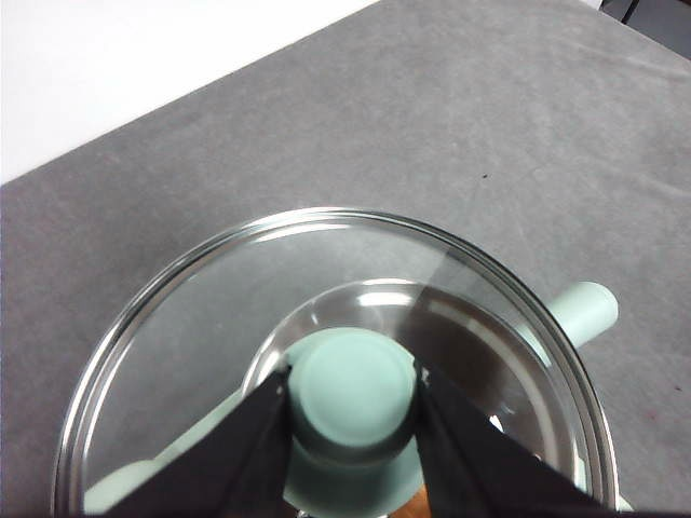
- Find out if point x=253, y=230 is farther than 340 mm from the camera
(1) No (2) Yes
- (1)
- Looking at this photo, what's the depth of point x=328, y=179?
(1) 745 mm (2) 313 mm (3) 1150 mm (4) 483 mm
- (4)
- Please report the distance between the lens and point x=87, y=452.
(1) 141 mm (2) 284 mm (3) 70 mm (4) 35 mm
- (1)
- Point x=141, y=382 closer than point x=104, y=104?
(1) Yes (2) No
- (1)
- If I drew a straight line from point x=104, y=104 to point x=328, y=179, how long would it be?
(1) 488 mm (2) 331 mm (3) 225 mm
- (3)
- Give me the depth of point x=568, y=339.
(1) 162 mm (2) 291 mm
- (1)
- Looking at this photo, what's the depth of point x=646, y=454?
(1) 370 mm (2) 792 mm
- (1)
